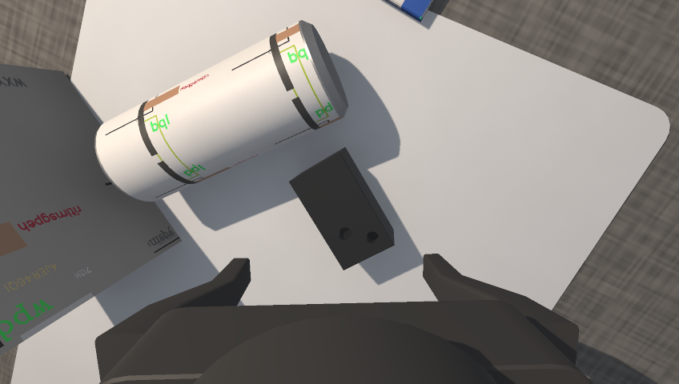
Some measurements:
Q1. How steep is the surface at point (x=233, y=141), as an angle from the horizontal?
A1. 36°

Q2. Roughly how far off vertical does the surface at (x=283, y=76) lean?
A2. 87°

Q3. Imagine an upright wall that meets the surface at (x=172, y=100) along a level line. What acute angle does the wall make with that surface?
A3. 54°

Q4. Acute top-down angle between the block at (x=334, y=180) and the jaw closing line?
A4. 60°

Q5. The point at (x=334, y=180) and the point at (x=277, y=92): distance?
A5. 0.06 m

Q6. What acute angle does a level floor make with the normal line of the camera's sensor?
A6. 75°

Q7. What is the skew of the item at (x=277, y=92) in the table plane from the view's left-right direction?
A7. 24°

